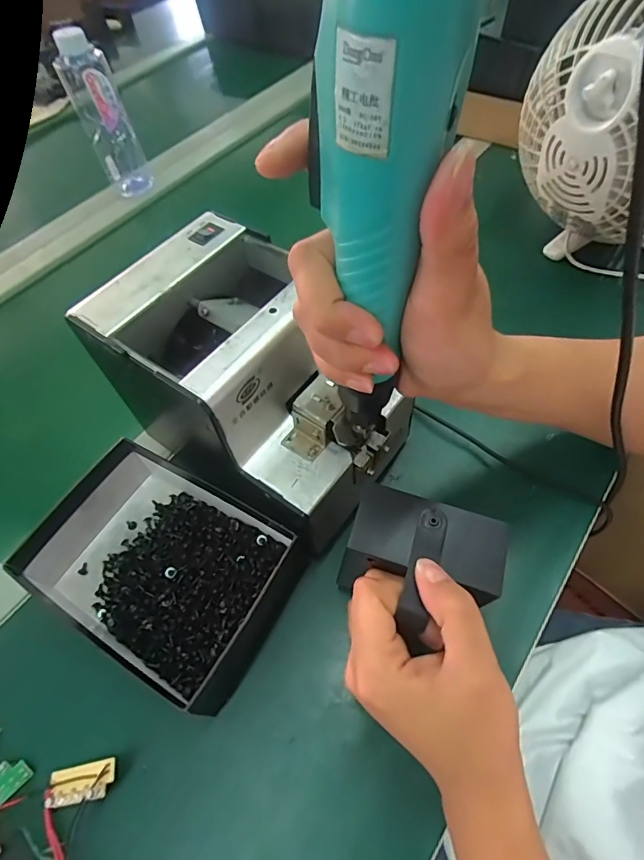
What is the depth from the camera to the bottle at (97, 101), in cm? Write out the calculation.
Edges: (62, 26), (143, 192)
Real size parallel to the image plane ≈ 23.3 cm
Size in pixels = √((143 - 62)² + (192 - 26)²) = 185 px
Focal length ≈ 460 px
Distance = focal length × real size / size in pixels = 460 × 23.3 / 185 = 57.9 cm
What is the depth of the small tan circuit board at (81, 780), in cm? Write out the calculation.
Edges: (46, 792), (115, 775)
Real size parallel to the image plane ≈ 4.0 cm
Size in pixels = √((115 - 46)² + (792 - 775)²) = 71 px
Distance = focal length × real size / size in pixels = 460 × 4.0 / 71 = 25.9 cm
